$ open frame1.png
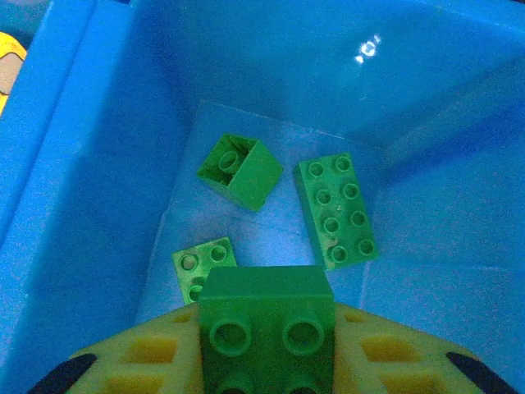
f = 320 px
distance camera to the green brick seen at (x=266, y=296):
7.4 centimeters.
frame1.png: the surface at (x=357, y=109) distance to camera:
17.4 centimeters.
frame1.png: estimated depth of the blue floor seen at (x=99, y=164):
9.8 centimeters.
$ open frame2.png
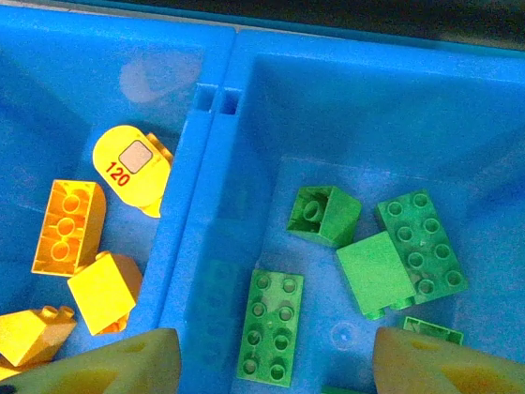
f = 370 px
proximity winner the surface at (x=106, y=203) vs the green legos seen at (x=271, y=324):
The green legos seen at (x=271, y=324).
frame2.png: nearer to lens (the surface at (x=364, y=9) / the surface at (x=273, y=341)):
The surface at (x=273, y=341).
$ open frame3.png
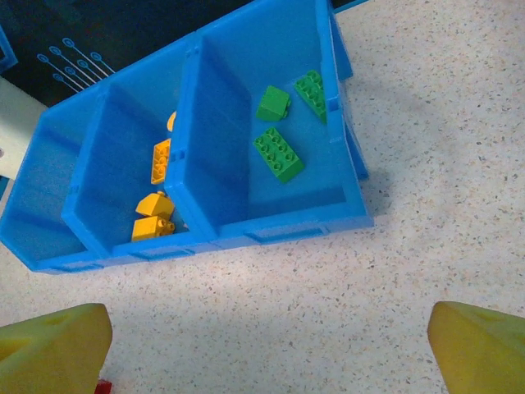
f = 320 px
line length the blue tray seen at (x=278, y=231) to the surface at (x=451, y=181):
16.0 centimeters.
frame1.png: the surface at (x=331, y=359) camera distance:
7.6 centimeters.
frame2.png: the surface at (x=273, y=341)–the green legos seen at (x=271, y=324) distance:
1.0 centimeters.
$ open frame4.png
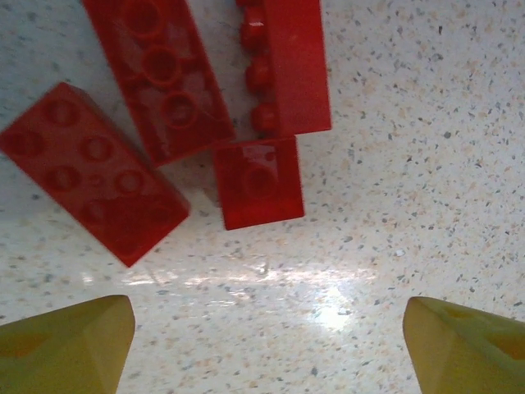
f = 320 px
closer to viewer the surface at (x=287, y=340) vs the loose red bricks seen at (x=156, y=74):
The loose red bricks seen at (x=156, y=74).
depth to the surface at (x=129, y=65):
10.7 centimeters.
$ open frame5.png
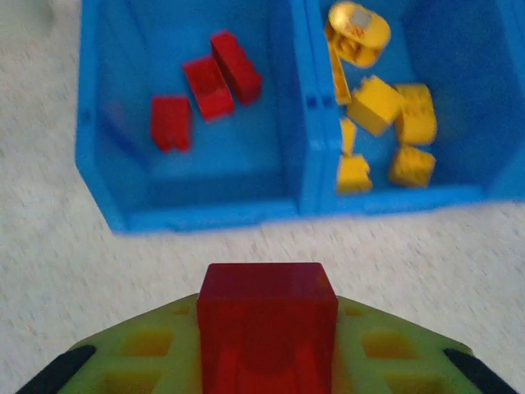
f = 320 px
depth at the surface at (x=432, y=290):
29.2 centimeters.
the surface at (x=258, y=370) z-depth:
6.5 centimeters.
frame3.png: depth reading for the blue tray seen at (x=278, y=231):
29.5 centimeters.
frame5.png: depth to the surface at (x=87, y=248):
28.4 centimeters.
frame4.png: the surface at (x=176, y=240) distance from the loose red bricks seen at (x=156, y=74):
6.9 centimeters.
